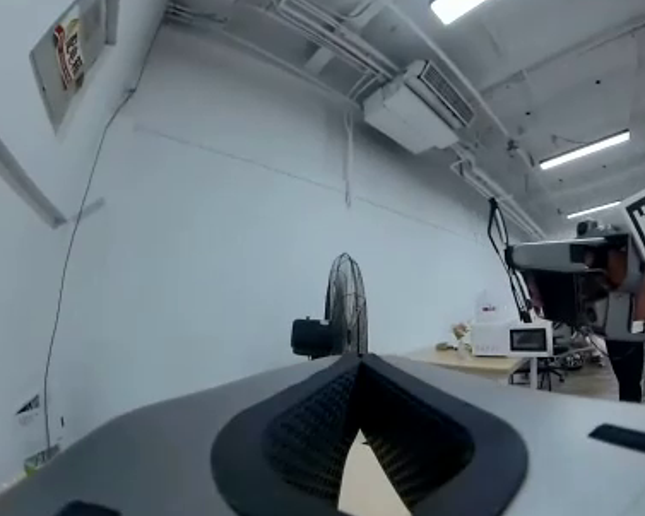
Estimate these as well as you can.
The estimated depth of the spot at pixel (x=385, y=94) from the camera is 2.019 m.
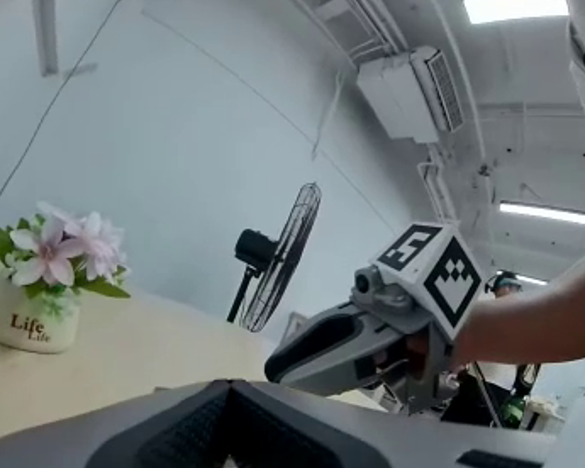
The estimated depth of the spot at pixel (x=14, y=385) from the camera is 0.124 m.
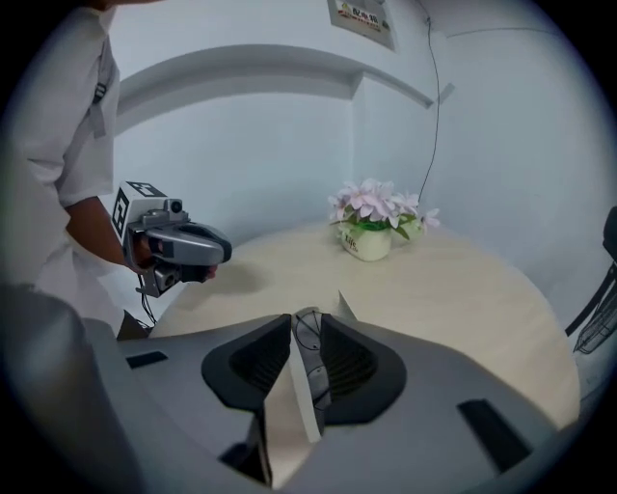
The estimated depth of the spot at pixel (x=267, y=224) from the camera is 0.802 m.
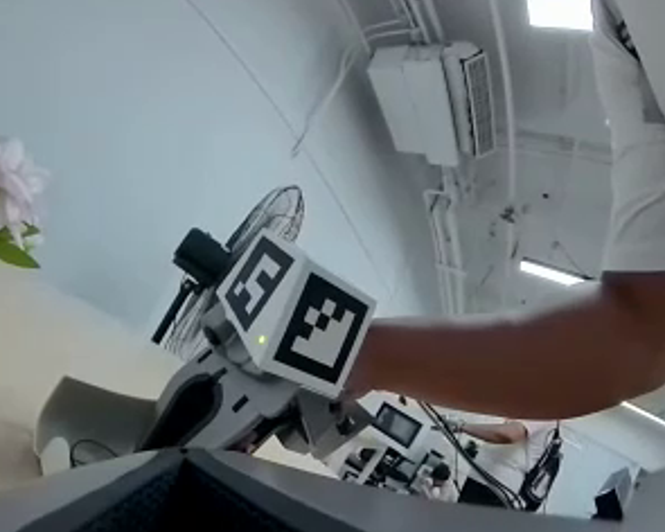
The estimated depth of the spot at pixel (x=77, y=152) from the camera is 1.120 m.
